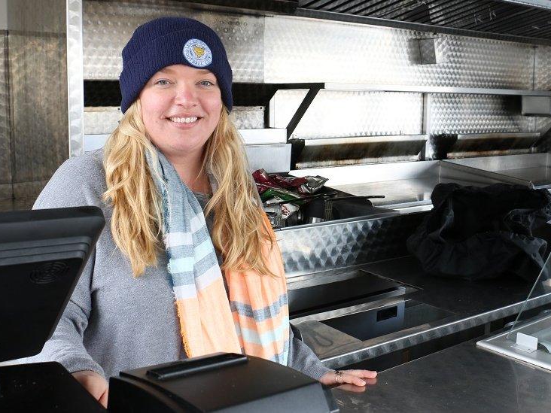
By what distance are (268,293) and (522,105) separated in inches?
171

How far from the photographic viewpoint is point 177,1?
340 centimetres

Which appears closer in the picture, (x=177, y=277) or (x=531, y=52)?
(x=177, y=277)

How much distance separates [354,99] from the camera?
4528 millimetres

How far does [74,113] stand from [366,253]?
1.37m

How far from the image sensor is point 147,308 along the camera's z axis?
4.70 ft

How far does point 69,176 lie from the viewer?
1.44 m

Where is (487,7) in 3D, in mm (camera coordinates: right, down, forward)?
(1381, -1301, 4234)

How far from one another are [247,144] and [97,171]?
2071mm

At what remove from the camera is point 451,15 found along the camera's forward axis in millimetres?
4325

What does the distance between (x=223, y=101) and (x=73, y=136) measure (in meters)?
0.98

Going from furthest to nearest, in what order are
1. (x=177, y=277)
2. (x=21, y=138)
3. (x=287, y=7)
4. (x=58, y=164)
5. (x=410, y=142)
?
(x=410, y=142) → (x=287, y=7) → (x=21, y=138) → (x=58, y=164) → (x=177, y=277)

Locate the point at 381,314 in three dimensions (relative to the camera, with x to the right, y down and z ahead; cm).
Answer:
(37, 38, 229)

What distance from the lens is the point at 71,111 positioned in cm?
237

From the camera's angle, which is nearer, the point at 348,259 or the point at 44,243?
the point at 44,243

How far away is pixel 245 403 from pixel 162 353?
93 cm

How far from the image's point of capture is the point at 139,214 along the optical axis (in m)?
1.43

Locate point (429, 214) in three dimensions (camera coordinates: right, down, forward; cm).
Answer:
(65, 4, 274)

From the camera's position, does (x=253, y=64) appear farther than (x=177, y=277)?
Yes

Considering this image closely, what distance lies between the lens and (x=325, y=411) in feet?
2.01

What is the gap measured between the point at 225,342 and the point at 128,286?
0.87ft

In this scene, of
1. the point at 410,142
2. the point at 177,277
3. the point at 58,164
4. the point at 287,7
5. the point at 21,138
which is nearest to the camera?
the point at 177,277

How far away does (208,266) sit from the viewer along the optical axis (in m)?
1.52
